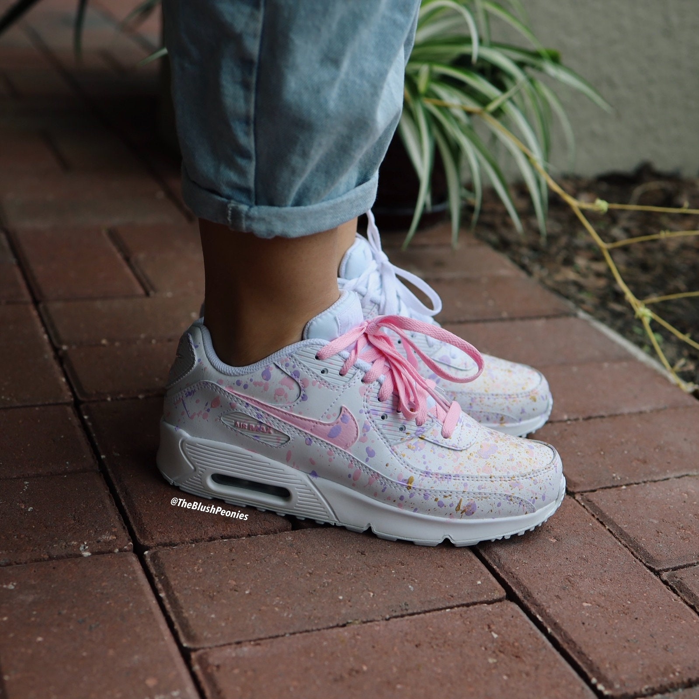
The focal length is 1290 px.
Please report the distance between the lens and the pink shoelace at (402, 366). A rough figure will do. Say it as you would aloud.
Eighty-three centimetres
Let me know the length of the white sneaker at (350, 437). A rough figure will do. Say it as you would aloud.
Twenty-six centimetres
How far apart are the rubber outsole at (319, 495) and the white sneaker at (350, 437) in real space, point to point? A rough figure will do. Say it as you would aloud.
Five centimetres
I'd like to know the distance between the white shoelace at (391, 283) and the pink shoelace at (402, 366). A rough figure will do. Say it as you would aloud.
Eleven centimetres
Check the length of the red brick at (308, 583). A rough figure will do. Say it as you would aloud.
Twenty centimetres
